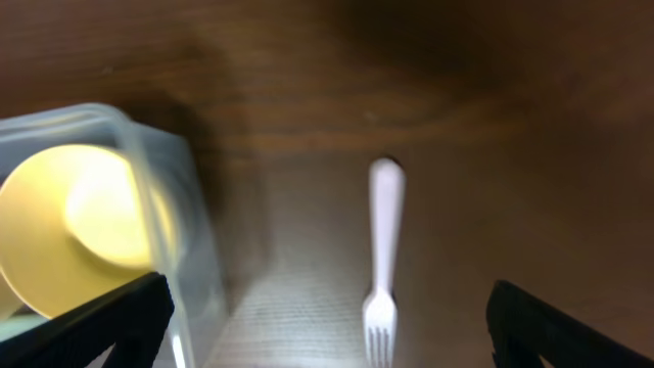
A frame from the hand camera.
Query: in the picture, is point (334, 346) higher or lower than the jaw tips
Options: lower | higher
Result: lower
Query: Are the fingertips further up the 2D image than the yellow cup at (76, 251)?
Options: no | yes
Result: no
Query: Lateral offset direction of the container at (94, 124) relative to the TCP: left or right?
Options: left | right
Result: left
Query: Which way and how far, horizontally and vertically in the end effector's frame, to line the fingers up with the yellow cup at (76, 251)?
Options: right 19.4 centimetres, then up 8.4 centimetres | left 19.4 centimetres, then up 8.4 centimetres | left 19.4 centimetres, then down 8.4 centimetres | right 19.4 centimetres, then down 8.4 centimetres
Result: left 19.4 centimetres, then down 8.4 centimetres
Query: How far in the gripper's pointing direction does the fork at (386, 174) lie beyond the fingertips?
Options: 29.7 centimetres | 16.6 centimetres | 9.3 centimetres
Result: 16.6 centimetres
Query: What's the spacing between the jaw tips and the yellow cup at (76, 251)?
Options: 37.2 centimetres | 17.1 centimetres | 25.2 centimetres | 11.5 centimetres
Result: 25.2 centimetres
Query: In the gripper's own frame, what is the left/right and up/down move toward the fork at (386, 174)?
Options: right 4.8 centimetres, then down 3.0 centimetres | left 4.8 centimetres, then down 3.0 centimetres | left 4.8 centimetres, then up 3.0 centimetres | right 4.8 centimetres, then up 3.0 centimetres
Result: right 4.8 centimetres, then down 3.0 centimetres
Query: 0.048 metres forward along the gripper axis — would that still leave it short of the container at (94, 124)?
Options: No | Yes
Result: Yes
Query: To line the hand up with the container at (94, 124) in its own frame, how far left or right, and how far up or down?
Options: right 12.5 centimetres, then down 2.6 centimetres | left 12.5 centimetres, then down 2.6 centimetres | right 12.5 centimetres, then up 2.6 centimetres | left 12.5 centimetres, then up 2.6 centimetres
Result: left 12.5 centimetres, then up 2.6 centimetres
